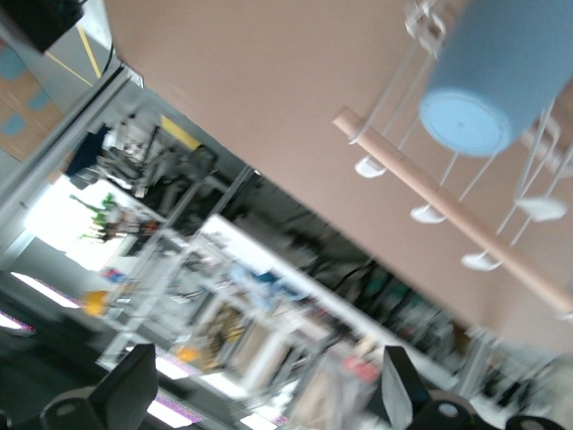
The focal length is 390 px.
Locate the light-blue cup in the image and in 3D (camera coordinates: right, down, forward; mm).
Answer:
(509, 70), at (109, -71, 185)

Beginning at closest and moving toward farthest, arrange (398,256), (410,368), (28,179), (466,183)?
(410,368) → (466,183) → (28,179) → (398,256)

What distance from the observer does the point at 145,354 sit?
140 millimetres

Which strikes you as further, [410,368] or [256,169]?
[256,169]

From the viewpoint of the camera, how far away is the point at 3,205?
2.410 ft

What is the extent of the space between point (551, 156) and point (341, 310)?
1.832m

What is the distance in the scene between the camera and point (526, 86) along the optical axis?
0.185 metres

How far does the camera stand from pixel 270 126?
0.713m

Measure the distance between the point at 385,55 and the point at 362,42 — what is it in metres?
0.029

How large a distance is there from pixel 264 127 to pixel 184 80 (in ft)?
0.612

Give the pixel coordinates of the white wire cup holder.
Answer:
(548,207)

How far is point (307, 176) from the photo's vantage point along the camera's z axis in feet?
2.646

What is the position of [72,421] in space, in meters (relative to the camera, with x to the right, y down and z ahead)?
(-0.055, 0.054, 0.099)

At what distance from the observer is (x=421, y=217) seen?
339mm

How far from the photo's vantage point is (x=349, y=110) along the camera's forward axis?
0.812 feet

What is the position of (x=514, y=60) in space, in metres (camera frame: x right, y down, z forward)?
(0.112, -0.076, 0.186)

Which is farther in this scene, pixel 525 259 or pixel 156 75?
pixel 156 75

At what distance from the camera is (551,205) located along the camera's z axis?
0.736 ft

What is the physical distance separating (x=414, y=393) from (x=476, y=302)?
0.864 m
